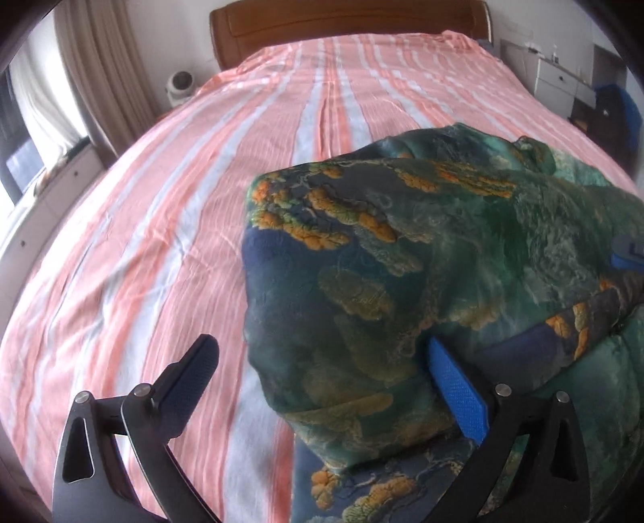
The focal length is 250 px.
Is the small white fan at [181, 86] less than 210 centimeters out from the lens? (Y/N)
Y
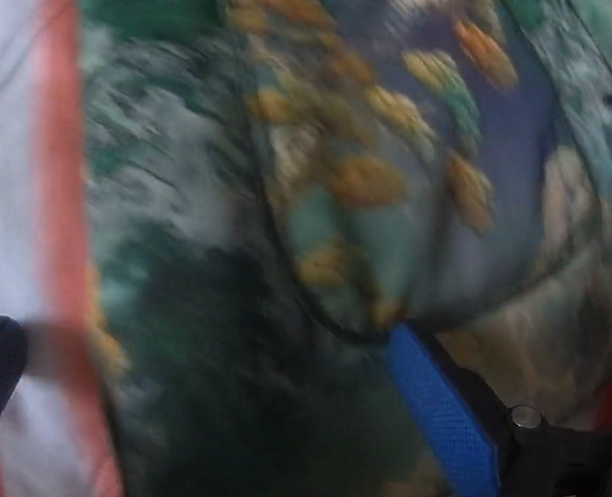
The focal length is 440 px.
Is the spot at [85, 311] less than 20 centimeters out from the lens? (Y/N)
Y
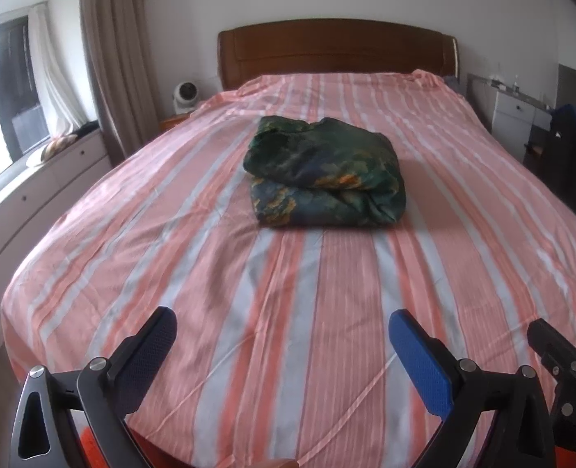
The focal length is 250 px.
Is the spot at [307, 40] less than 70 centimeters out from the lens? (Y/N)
N
